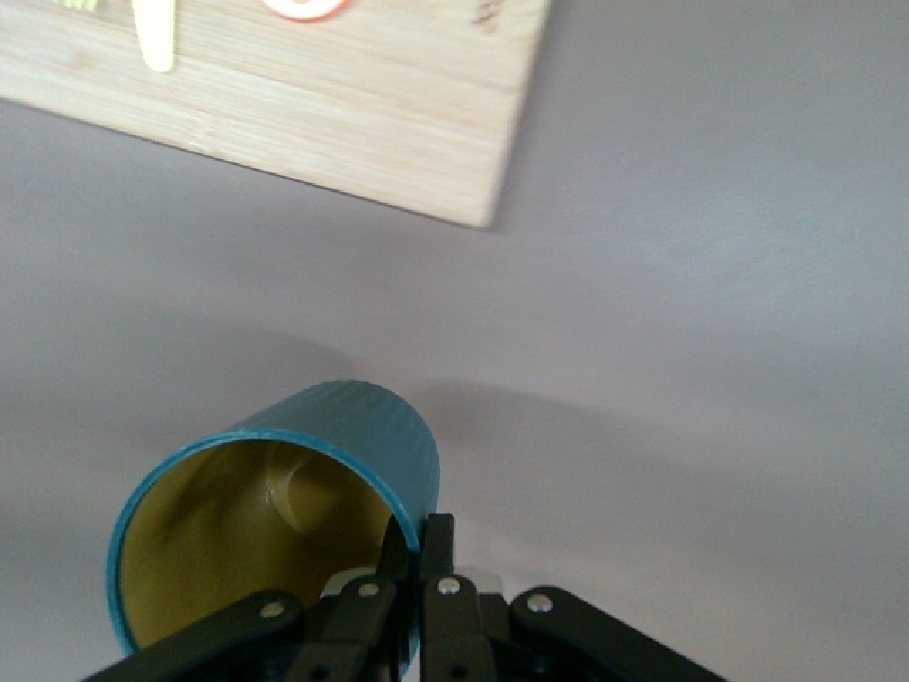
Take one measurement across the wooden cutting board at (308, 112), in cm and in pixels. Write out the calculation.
True size: about 22.0 cm
Endpoints: (57, 112), (519, 112)
Size in the image = 519 - 57 = 462 px
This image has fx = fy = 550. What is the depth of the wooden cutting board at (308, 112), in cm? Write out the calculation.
Distance = focal length * true size / size in the image = 550 * 22.0 / 462 = 26.2 cm
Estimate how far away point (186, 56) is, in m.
0.248
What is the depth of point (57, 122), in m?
0.274
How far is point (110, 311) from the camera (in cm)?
29.1
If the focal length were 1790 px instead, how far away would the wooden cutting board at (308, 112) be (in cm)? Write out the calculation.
Distance = focal length * true size / size in the image = 1790 * 22.0 / 462 = 85.2 cm
